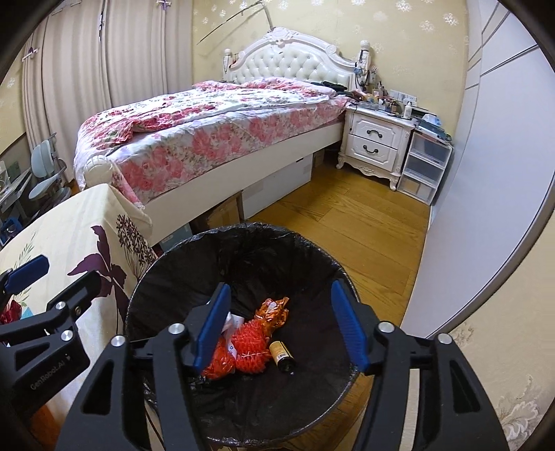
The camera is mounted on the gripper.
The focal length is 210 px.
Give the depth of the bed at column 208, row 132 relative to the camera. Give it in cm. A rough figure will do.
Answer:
The depth is 67 cm.
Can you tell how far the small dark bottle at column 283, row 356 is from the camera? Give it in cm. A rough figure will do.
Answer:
24 cm from the camera.
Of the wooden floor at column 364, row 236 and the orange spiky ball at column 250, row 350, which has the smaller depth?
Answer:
That's the orange spiky ball.
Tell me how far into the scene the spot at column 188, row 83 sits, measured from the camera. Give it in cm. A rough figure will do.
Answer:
Maybe 233 cm.
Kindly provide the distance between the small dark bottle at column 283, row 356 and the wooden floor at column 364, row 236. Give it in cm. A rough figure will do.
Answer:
approx 100 cm
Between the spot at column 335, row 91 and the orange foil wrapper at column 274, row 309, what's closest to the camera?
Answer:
The orange foil wrapper at column 274, row 309, I think.
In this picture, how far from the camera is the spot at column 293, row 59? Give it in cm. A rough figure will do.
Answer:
162 cm or so.
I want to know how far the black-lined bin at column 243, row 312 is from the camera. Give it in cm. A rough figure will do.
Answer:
That's 32 cm.
